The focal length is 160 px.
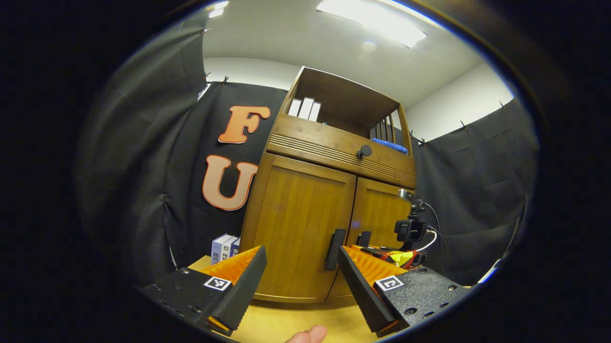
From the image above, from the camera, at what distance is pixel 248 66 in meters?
1.525

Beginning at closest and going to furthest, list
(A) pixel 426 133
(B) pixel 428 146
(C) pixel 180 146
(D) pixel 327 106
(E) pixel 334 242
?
(E) pixel 334 242 → (C) pixel 180 146 → (D) pixel 327 106 → (B) pixel 428 146 → (A) pixel 426 133

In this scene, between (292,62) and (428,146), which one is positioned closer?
(428,146)

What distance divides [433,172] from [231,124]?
5.425ft

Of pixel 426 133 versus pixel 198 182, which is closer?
pixel 198 182

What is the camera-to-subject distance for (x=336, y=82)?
0.681 m

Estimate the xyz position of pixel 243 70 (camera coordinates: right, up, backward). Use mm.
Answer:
(-827, 1604, -1491)

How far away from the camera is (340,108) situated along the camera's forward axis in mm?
848

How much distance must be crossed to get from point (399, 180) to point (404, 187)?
0.044m

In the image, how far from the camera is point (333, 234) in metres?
0.383

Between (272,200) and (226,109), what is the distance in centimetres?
83.4

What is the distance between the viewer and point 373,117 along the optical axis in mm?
850

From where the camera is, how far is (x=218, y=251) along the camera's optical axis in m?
0.391

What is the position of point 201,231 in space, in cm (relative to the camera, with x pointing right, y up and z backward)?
(-59.3, -37.7, -67.6)

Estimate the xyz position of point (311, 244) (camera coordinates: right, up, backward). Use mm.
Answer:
(20, -216, -373)

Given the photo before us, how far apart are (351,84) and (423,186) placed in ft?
3.767

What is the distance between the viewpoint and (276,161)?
395 millimetres

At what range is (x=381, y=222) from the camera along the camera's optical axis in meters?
0.434

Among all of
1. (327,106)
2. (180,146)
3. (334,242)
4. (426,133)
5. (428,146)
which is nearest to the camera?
(334,242)

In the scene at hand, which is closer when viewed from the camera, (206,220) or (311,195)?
(311,195)

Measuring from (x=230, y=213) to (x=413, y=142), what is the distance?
1.607 m

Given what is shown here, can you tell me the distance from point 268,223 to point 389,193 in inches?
15.59

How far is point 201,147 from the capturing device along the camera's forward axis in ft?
2.406
